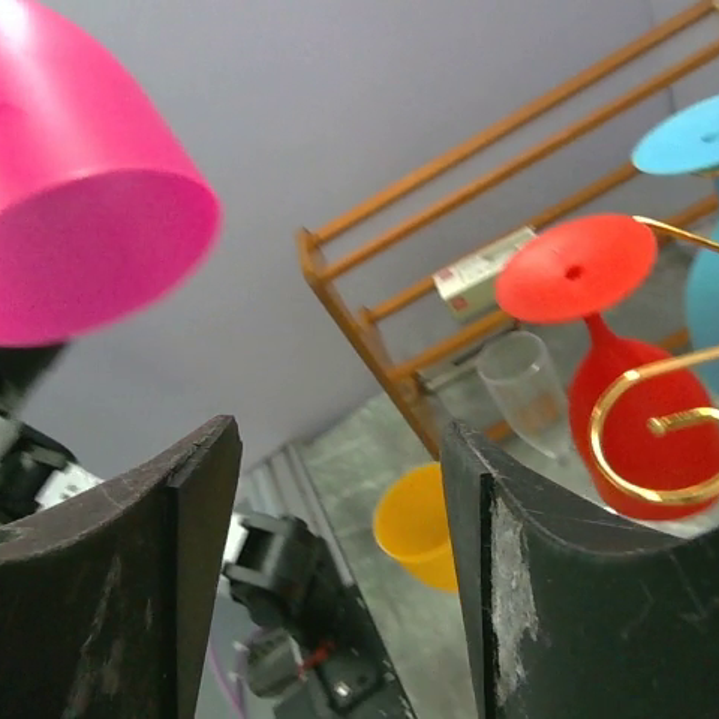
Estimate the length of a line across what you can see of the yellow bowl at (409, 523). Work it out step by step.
True size ≈ 8.1 cm
Opposite edges: (403, 475), (419, 579)
Apparent size = √((419 - 403)² + (579 - 475)²) = 105 px
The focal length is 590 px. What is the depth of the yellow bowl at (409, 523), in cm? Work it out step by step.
Depth = focal length · true size / apparent size = 590 · 8.1 / 105 = 45.5 cm
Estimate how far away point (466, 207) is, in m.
0.798
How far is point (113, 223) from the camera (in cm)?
15.4
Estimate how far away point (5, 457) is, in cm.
51.2
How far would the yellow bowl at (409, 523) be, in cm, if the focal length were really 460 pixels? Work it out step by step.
Depth = focal length · true size / apparent size = 460 · 8.1 / 105 = 35.5 cm
